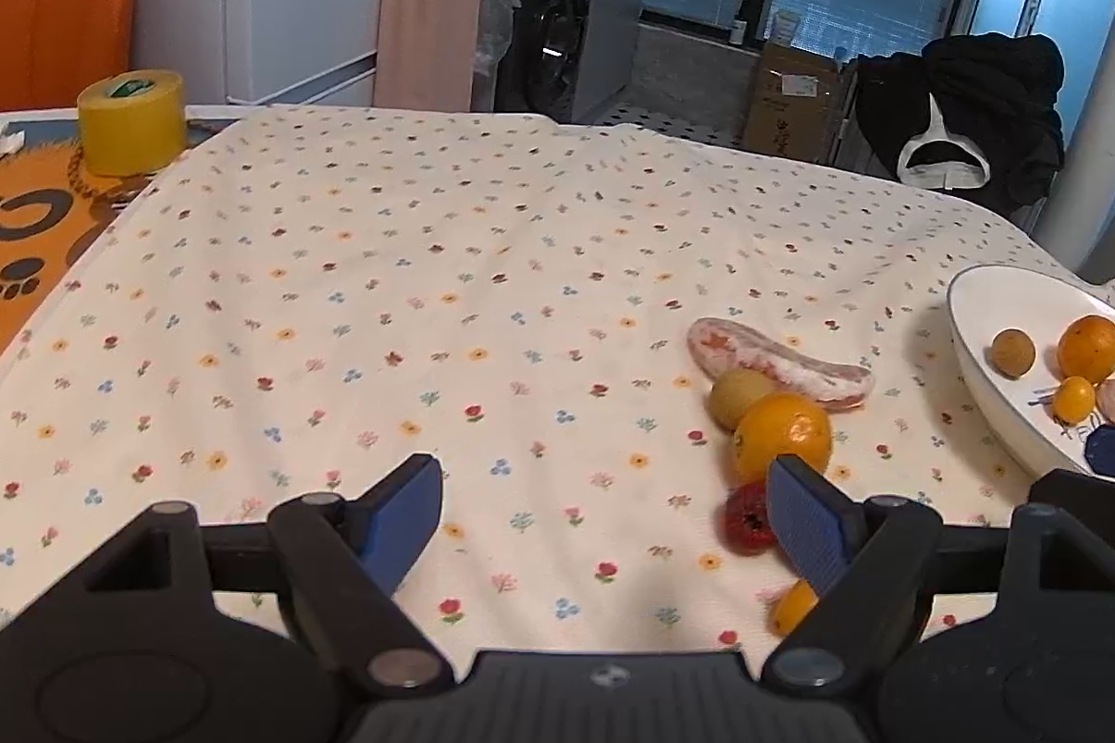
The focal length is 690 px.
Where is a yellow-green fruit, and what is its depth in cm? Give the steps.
Position in the image: (740, 388)
Edges: (711, 415), (760, 372)
Size in the image = sqrt((760 - 711)**2 + (415 - 372)**2) = 65 px
Real size ~ 2.6 cm
Distance from the camera = focal length * real size / size in the image = 690 * 2.6 / 65 = 27.6 cm
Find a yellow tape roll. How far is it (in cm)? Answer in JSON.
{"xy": [133, 129], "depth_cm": 35.4}
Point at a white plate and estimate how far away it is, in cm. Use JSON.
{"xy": [986, 296], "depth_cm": 36.2}
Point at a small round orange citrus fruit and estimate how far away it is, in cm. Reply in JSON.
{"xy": [776, 426], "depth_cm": 23.6}
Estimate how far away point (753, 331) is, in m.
0.32
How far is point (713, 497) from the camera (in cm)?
24.7
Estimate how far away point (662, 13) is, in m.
2.72
